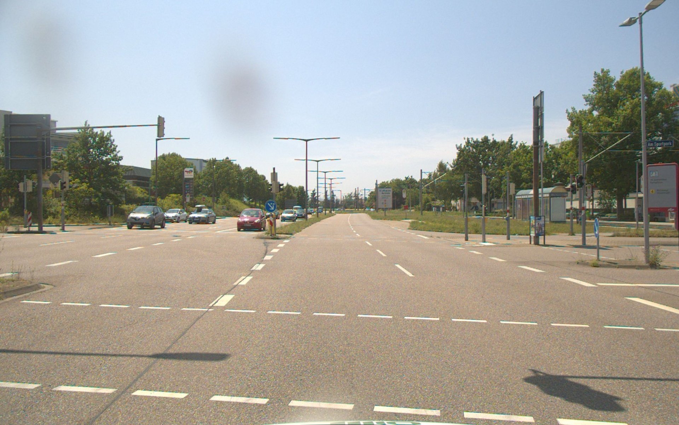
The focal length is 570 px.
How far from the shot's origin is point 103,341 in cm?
657

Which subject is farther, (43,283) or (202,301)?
(43,283)

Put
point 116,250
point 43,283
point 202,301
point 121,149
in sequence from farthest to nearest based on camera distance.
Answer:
1. point 121,149
2. point 116,250
3. point 43,283
4. point 202,301

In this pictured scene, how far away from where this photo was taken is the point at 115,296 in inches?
391

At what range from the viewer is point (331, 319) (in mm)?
8068

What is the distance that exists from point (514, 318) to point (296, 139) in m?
56.3

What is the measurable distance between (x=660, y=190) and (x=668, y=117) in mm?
32251

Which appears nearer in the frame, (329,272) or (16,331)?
(16,331)

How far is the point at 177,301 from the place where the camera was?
956 cm

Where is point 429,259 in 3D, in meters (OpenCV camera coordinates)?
(2.71, 1.53, 18.29)

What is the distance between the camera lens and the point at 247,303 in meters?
9.39

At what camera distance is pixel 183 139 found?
207 ft

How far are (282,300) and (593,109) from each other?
6082 cm

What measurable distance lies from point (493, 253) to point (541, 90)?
925 centimetres

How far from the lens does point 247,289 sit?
434 inches

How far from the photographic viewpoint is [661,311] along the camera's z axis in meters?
8.96

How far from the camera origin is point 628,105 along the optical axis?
57675 mm

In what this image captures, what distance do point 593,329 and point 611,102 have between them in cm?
6153

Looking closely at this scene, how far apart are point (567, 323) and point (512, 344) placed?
64.9 inches

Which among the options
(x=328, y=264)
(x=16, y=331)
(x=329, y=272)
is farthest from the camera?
(x=328, y=264)

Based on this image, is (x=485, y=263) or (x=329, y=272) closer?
(x=329, y=272)

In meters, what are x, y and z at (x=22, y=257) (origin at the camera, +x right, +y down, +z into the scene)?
(-9.71, 1.39, 17.17)

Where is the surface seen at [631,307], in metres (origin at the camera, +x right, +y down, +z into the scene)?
(4.67, 1.53, 9.31)
